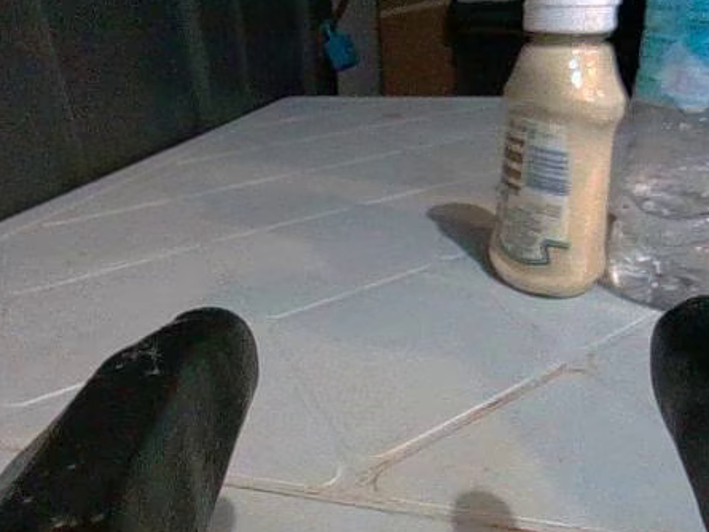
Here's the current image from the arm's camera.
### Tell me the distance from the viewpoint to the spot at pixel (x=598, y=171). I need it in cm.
27.3

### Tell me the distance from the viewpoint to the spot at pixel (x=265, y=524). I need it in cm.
18.4

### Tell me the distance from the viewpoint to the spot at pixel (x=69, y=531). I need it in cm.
5.7

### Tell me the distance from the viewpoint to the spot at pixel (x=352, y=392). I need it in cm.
24.2

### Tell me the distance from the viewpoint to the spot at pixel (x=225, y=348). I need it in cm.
9.4

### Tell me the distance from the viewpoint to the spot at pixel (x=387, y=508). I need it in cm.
18.6

